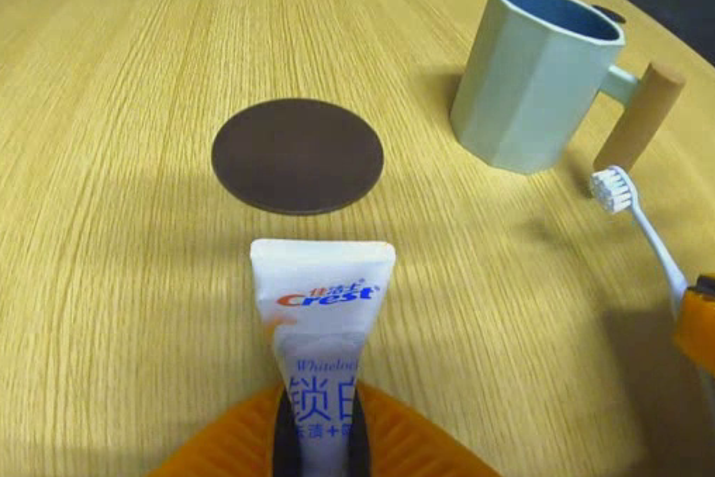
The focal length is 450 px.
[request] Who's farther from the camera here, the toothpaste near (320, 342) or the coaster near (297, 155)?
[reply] Farther: the coaster
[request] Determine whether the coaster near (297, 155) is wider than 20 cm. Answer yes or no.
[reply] no
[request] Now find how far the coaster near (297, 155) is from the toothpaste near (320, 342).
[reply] I get 4.8 in.
